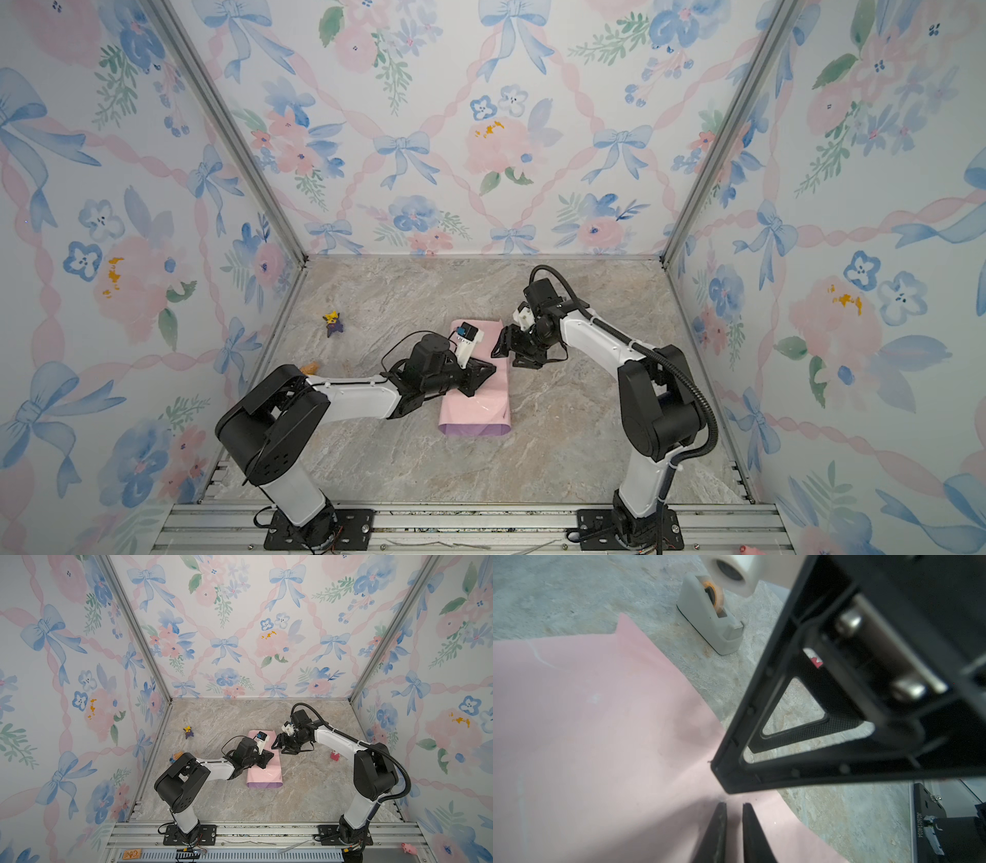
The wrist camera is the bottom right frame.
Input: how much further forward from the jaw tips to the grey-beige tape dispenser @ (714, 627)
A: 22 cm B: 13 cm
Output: A: 22 cm
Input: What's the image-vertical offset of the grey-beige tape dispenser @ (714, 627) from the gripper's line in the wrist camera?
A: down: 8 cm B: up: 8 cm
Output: B: up: 8 cm
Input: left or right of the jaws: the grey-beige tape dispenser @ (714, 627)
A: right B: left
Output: B: left
